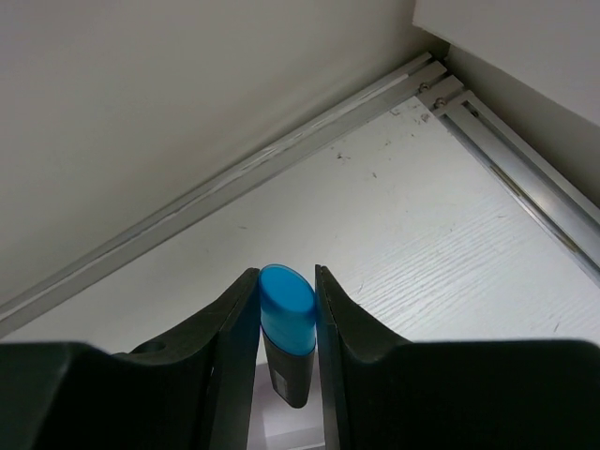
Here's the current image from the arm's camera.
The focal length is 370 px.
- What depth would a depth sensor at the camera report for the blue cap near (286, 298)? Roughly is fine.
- 13 centimeters
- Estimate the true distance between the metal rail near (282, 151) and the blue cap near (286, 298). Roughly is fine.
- 33 centimeters
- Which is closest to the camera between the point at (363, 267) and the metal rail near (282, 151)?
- the point at (363, 267)
